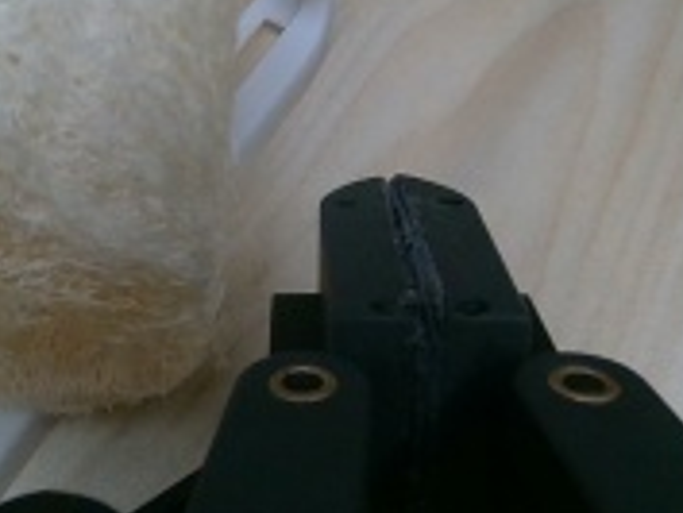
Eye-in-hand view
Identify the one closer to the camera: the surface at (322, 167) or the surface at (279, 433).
The surface at (279, 433)

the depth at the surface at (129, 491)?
12.8 cm

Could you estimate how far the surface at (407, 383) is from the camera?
8.0 cm

